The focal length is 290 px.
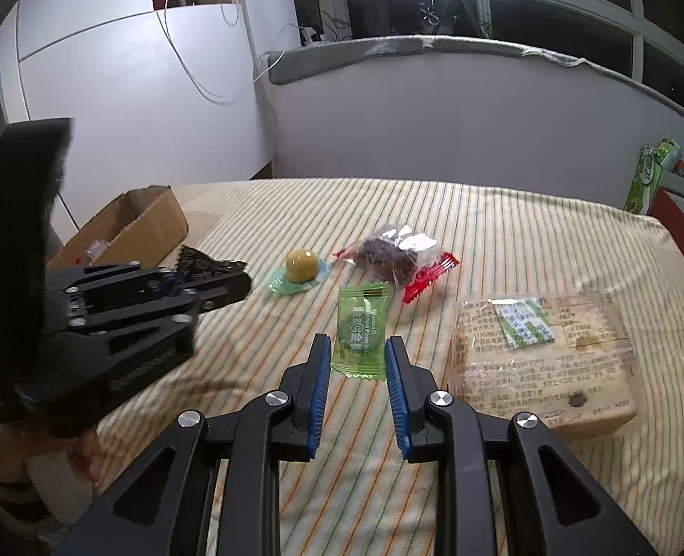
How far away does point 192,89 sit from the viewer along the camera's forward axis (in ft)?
1.527

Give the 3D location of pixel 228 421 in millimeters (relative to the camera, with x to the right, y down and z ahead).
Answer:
(-34, 42, 73)

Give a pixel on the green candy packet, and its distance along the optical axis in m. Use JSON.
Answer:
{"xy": [360, 337], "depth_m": 0.121}

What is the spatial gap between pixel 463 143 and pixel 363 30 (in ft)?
3.166

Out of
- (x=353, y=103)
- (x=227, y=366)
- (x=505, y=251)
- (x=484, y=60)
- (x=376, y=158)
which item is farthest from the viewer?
(x=376, y=158)

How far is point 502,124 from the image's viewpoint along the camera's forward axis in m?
0.542

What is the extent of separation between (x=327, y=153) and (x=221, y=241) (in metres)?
0.577

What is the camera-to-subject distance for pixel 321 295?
0.214 m

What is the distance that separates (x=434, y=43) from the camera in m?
0.460

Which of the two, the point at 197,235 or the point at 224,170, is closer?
the point at 197,235

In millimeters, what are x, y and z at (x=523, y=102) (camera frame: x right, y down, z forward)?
(420, -409, 480)

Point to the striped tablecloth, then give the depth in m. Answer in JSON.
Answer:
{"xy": [517, 237], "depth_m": 0.222}

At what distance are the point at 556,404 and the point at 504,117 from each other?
0.681m

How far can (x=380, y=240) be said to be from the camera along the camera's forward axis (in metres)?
0.213

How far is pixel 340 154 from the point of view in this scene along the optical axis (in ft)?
2.481

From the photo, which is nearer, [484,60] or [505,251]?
[505,251]

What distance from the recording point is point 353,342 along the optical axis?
121 millimetres

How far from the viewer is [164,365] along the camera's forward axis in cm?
9.5

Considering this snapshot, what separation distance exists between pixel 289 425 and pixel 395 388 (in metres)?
0.035
